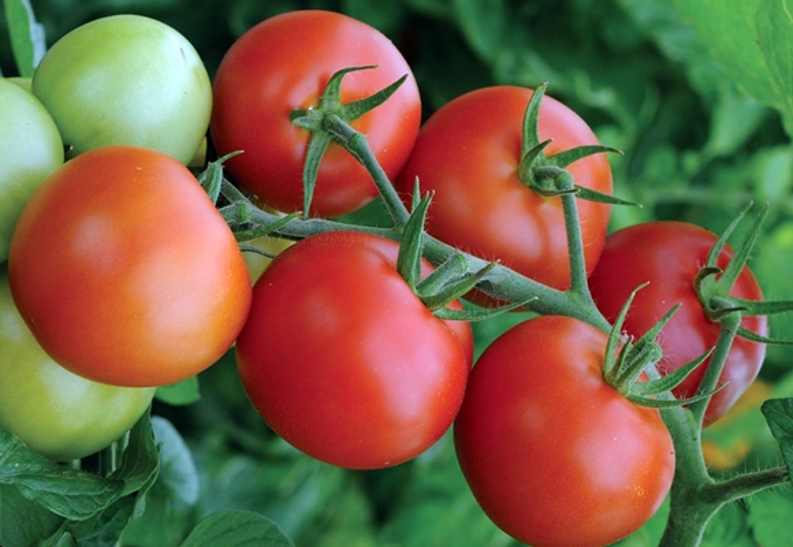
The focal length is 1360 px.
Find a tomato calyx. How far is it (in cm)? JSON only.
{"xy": [330, 121], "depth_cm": 42.9}
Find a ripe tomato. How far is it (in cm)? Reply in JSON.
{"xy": [129, 270], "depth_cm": 37.2}
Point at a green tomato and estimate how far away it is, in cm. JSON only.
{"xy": [126, 86], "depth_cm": 41.8}
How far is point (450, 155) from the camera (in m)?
0.455
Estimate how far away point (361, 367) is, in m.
0.391
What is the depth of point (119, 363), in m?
0.379
